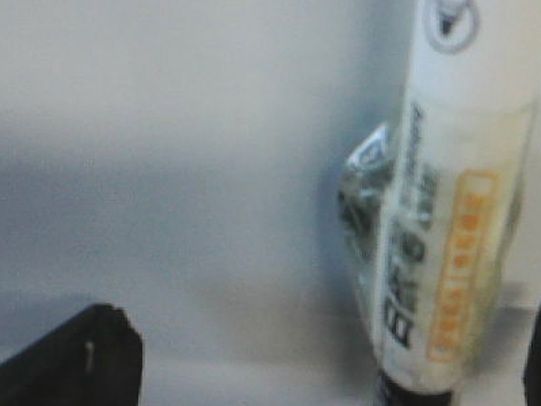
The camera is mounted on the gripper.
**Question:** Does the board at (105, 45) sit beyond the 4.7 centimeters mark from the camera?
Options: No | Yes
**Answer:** Yes

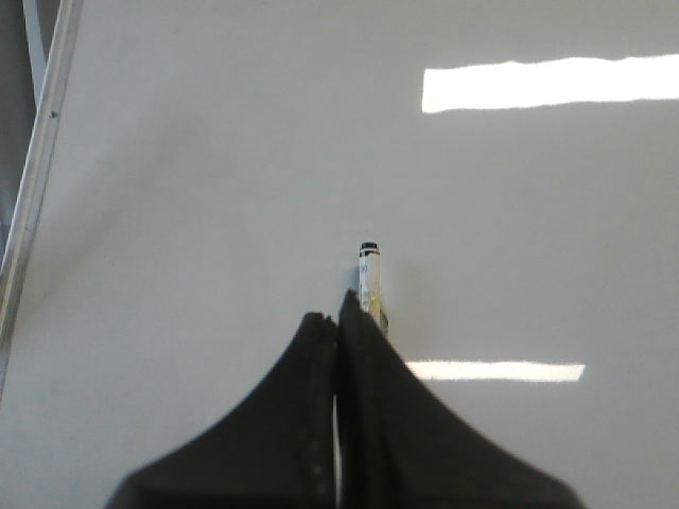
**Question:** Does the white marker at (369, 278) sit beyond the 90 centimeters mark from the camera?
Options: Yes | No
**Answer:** No

